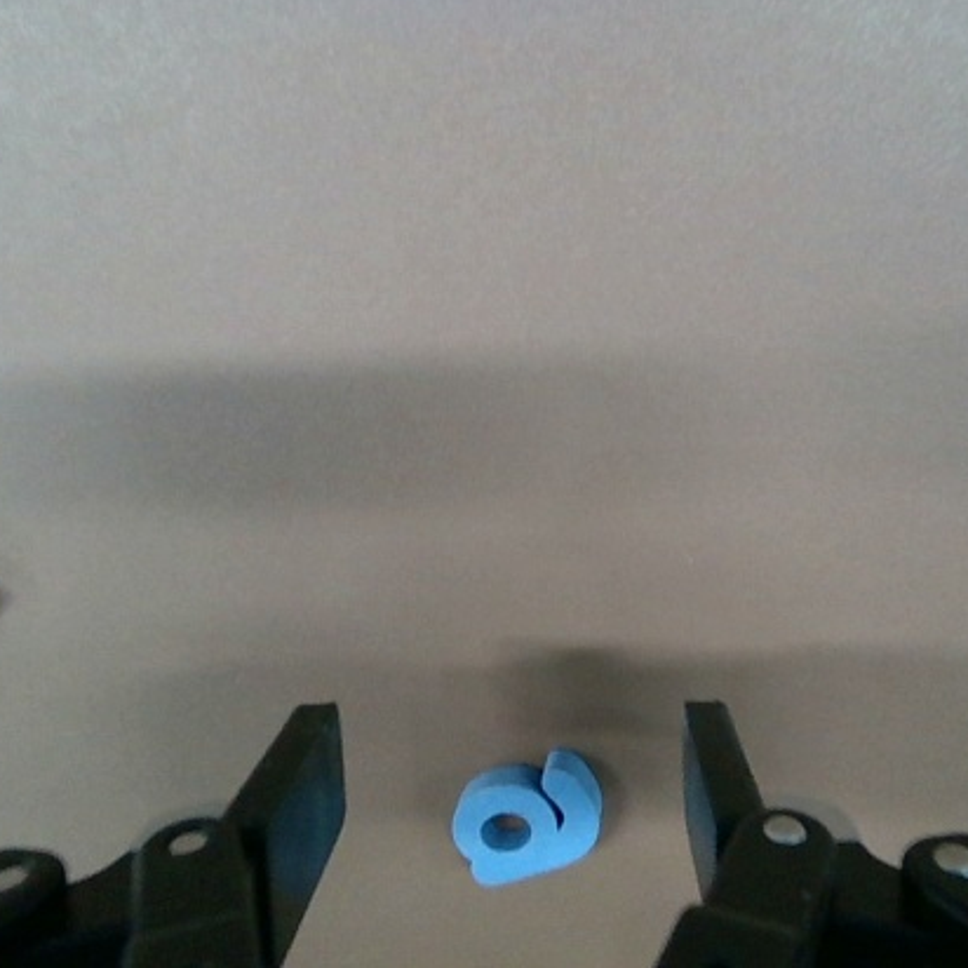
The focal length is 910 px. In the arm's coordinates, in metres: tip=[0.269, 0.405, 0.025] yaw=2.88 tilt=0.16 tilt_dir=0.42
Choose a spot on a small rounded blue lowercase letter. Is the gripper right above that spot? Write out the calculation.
Small rounded blue lowercase letter: pixel (527, 818)
Where the gripper would land: (540, 648)
Gap right in the picture ≈ -0.002 m
Gap up in the picture ≈ -0.036 m
Picture right, in the arm's axes = (cos(yaw), sin(yaw)) = (cos(2.88), sin(2.88)) = (-0.966, 0.259)
Picture up, in the arm's axes = (-sin(yaw), cos(yaw)) = (-0.259, -0.966)
Move = gap right * picture right + gap up * picture up = -0.002 * (-0.966, 0.259) + (-0.036) * (-0.259, -0.966) = (0.011, 0.034) m
Goal = tip + move = (0.269, 0.405) + (0.011, 0.034) = (0.280, 0.439) m
Length of the move = sqrt(0.011^2 + 0.034^2) = 0.036 m
Lined up (within 0.02 m)? 0.036 >= 0.02, so no
